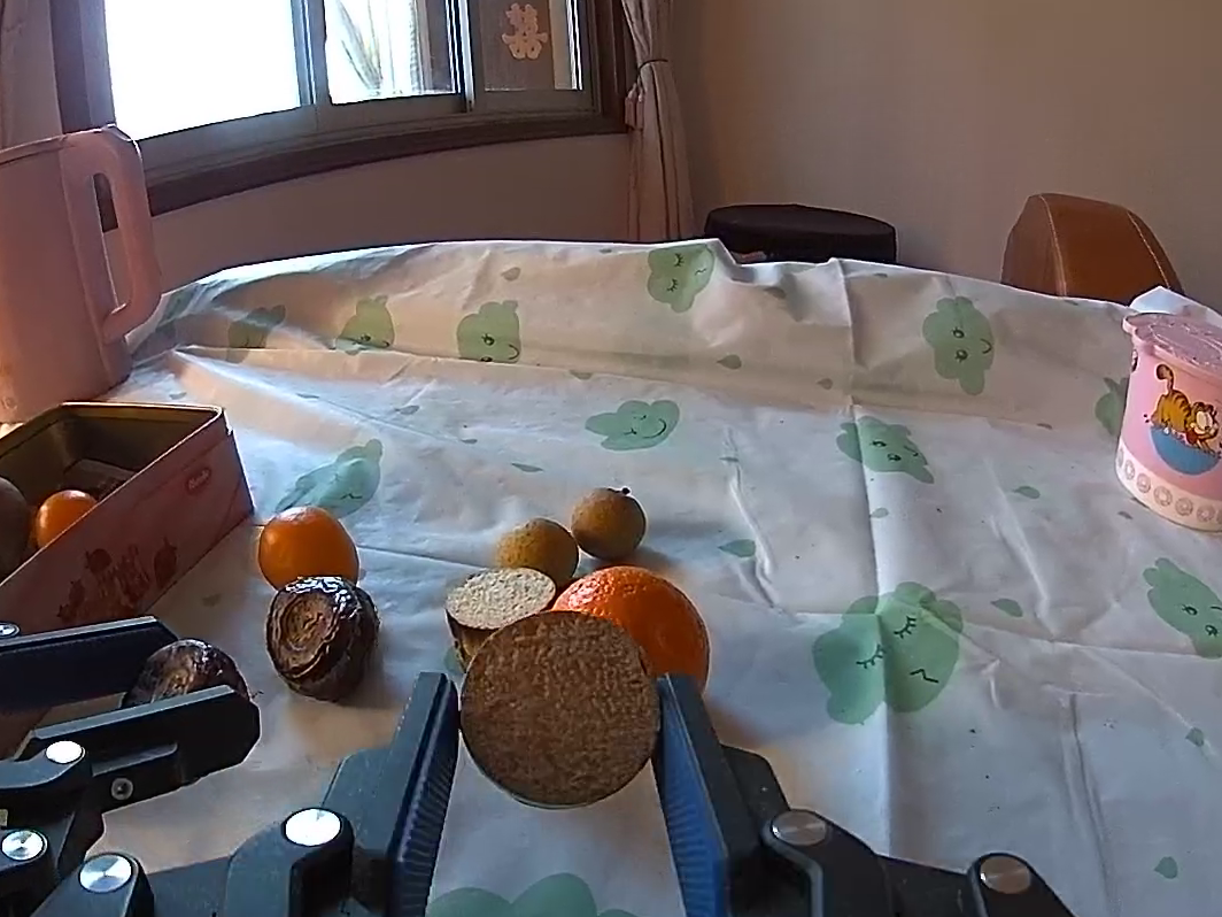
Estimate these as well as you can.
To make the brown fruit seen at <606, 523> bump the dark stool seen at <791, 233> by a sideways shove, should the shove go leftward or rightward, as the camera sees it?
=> rightward
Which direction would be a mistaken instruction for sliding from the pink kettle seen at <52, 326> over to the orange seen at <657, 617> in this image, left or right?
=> left
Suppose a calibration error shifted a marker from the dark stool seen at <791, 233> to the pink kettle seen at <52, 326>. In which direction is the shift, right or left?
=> left
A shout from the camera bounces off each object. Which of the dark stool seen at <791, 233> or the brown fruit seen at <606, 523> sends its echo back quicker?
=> the brown fruit
